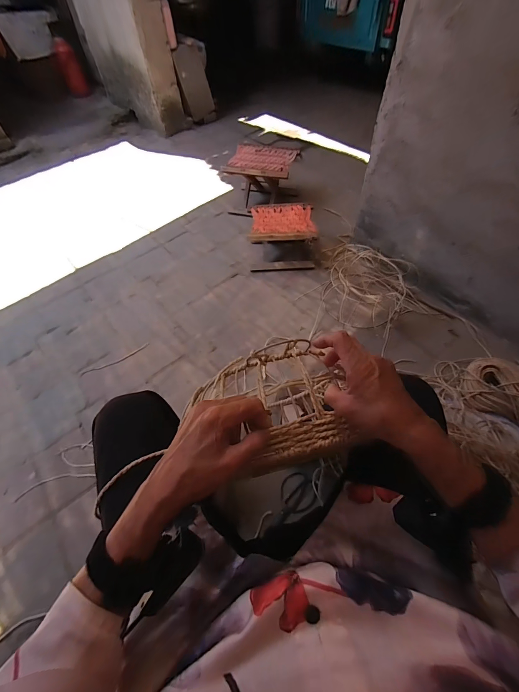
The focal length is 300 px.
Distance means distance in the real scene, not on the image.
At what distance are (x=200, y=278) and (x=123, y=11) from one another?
1.818 m

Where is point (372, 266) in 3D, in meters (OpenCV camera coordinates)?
(0.509, -0.357, 1.375)

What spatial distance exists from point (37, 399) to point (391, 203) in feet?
4.811

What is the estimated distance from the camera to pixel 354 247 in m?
1.398

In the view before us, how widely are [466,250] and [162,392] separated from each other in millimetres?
1174

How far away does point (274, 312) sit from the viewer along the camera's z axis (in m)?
1.218

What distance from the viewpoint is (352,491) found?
0.436 meters

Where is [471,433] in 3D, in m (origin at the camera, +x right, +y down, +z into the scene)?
(0.622, 0.258, 0.896)

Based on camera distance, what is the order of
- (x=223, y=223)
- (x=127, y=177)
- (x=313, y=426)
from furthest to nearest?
(x=127, y=177) > (x=223, y=223) > (x=313, y=426)

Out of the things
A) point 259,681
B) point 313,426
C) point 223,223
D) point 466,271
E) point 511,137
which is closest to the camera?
point 259,681

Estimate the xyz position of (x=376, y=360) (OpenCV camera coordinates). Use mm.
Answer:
(125, 15, 323)

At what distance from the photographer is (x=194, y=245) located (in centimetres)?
154.1

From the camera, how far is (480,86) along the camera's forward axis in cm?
78.2

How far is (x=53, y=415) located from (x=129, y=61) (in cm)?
236.3

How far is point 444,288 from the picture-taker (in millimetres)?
1193

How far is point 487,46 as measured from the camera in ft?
2.405

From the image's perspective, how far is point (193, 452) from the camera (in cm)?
26.8

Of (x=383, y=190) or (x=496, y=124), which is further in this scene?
(x=383, y=190)

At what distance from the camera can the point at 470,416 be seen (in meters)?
0.971

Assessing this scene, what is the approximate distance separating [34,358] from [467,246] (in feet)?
5.335

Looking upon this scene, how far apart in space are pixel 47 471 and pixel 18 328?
0.633 metres

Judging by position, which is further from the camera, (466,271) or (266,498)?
(466,271)
